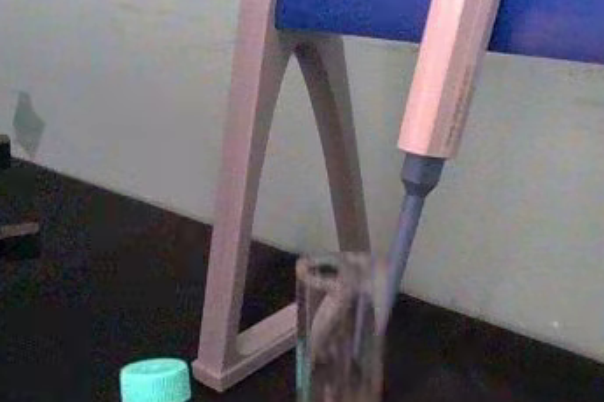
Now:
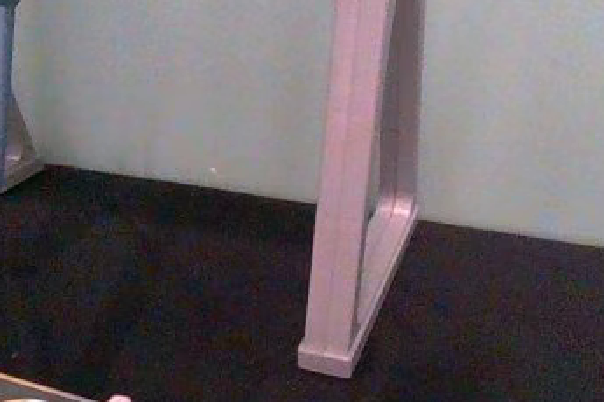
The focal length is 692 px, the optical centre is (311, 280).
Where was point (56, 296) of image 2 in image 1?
out of view
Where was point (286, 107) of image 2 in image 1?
out of view
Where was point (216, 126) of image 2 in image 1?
[569, 283]
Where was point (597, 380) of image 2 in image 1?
out of view
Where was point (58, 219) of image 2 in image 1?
[395, 359]
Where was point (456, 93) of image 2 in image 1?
out of view
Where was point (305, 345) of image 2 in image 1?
out of view
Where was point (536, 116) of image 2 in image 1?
out of view
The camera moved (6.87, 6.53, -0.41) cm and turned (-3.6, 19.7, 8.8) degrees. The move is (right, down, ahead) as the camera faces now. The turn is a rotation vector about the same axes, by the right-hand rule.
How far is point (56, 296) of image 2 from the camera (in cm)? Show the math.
Same point in image 1: out of view, so can't triangulate
Estimated depth ~ 36.5 cm
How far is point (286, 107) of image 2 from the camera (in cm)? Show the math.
Same point in image 1: out of view, so can't triangulate
Estimated depth ~ 45.0 cm
